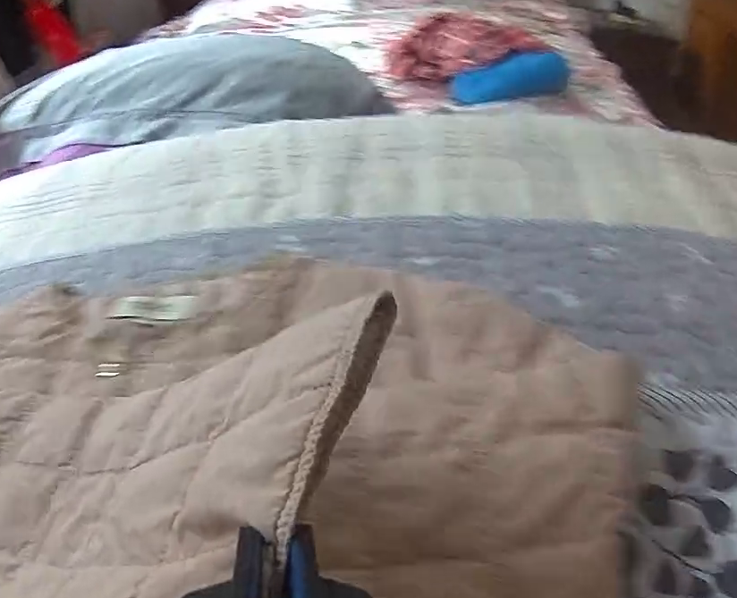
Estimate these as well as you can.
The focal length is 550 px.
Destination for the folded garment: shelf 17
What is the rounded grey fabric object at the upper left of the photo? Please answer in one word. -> Pillow
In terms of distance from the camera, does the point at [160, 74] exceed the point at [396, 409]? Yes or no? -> Yes.
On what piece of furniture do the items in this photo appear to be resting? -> The items appear to be resting on a bed.
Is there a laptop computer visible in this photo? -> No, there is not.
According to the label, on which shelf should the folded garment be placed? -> The folded garment should be placed on shelf 17.
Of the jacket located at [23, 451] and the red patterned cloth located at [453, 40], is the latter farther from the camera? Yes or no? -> Yes.
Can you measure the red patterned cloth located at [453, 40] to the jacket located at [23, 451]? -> Roughly 1.389 m in a straight line.
